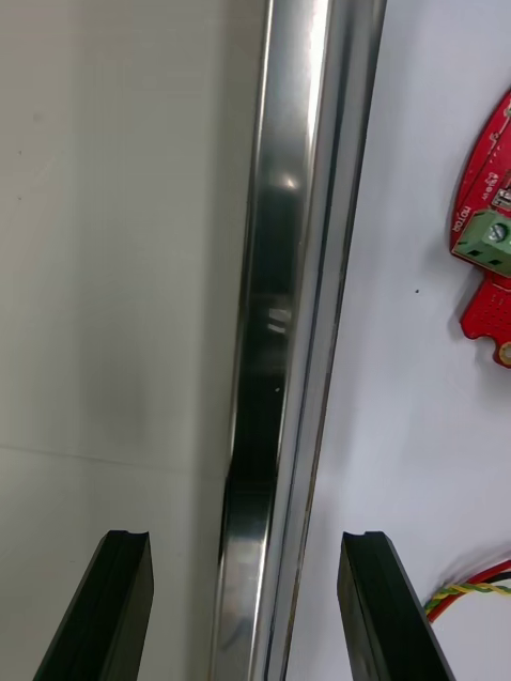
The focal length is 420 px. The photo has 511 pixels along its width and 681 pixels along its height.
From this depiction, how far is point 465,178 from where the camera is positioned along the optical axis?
3.78 inches

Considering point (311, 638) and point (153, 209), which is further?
point (311, 638)

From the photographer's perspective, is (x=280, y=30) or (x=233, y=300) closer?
(x=280, y=30)

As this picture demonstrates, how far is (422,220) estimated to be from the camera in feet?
0.33

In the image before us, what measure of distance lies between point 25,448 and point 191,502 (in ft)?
0.17

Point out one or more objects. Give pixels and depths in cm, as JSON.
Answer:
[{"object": "board", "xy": [490, 264], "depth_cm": 9.7}]

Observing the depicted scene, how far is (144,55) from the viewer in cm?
9.4

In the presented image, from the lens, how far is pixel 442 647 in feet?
0.45

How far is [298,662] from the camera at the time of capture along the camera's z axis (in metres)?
0.14

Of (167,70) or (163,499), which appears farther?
(163,499)

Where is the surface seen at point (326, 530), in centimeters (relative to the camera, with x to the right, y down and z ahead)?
(2.1, 5.7, 12.6)

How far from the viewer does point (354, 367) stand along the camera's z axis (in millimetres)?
111

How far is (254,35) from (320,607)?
0.16 metres

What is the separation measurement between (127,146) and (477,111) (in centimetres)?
8.0

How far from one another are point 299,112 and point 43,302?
0.266 ft

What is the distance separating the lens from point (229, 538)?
0.305 ft

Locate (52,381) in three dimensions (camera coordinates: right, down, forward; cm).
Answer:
(-5.7, 1.2, 11.8)

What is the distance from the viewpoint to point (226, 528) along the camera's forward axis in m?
0.09
